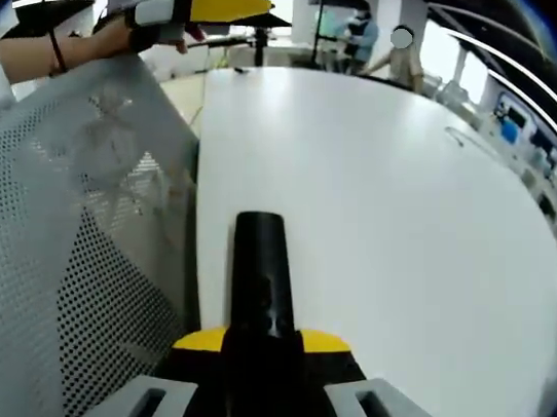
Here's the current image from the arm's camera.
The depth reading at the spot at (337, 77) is 627 mm.
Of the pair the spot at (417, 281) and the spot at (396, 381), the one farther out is the spot at (417, 281).
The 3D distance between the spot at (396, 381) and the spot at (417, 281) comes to 84 mm.
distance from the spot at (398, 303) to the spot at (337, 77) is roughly 722 mm
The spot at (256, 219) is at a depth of 144 mm.
